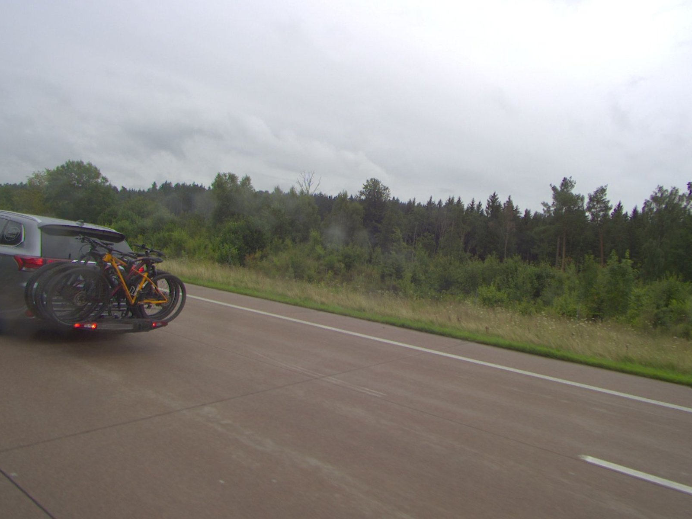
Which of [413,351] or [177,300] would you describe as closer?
[177,300]

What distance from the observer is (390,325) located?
42.1 ft

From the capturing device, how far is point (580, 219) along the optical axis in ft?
223

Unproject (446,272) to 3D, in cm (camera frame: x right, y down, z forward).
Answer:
(812, 100, 3383)

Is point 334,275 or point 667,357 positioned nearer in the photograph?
point 667,357

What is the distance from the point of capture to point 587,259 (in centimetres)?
2895

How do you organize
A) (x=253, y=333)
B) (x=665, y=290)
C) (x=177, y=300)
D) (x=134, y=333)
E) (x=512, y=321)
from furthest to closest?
(x=665, y=290) > (x=512, y=321) > (x=253, y=333) > (x=134, y=333) > (x=177, y=300)

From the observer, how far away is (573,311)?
2428 centimetres

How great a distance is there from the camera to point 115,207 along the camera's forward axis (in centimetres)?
7293

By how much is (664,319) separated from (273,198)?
60.0 metres

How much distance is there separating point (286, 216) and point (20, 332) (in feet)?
193

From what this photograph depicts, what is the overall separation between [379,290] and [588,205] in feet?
186

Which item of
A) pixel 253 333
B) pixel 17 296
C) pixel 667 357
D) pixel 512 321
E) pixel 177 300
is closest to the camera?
pixel 177 300

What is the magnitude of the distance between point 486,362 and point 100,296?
6.83 meters

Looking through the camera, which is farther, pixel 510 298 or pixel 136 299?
pixel 510 298

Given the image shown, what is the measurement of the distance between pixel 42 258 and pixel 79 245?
69 centimetres

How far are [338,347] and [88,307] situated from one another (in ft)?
14.6

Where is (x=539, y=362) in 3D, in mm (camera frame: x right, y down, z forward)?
(4322, 2215, 9238)

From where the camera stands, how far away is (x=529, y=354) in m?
10.4

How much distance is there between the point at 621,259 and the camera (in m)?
27.3

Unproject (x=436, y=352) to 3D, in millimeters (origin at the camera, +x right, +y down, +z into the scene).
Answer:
(1941, 1908, 8992)

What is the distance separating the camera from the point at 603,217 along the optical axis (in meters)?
68.1

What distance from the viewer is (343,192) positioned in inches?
2689
